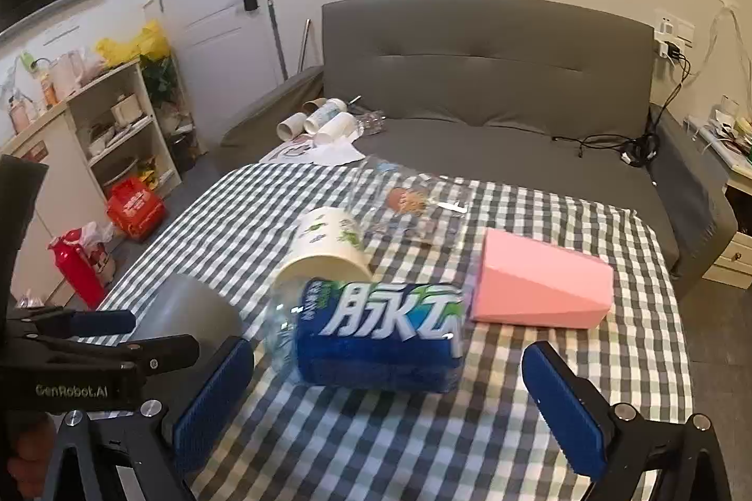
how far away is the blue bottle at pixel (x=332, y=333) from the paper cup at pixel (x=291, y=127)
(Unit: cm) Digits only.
98.8
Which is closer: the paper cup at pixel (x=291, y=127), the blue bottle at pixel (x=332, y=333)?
blue bottle
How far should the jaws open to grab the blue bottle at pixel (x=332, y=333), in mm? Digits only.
61
